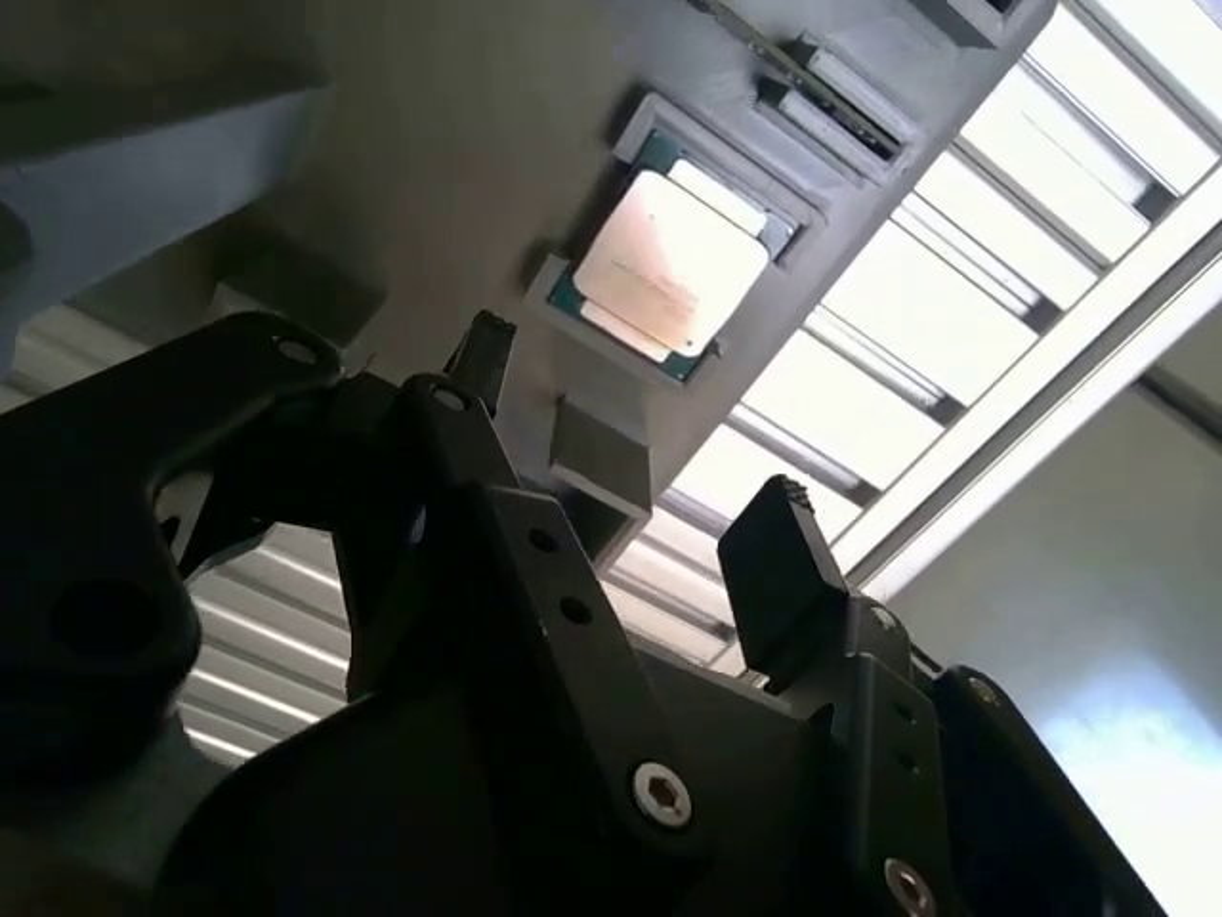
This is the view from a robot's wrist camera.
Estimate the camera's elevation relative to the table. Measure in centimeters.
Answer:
The lens's height over the table is 21.3 cm.
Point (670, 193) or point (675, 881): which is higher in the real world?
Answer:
Of point (670, 193) and point (675, 881), point (675, 881) is higher.
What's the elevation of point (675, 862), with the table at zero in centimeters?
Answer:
Point (675, 862) is 18.1 cm above the table.
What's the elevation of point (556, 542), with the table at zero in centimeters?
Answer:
Point (556, 542) is 14.5 cm above the table.
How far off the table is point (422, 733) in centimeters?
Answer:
Point (422, 733) is 16.8 cm above the table.
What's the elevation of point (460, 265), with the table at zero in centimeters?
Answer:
Relative to the table, the height of point (460, 265) is 0.0 cm.
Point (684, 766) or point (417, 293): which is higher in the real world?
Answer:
Of point (684, 766) and point (417, 293), point (684, 766) is higher.
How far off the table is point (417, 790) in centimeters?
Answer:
Measured up from the table, point (417, 790) is at 17.4 cm.
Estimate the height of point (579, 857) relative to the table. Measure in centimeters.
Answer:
Relative to the table, the height of point (579, 857) is 18.1 cm.
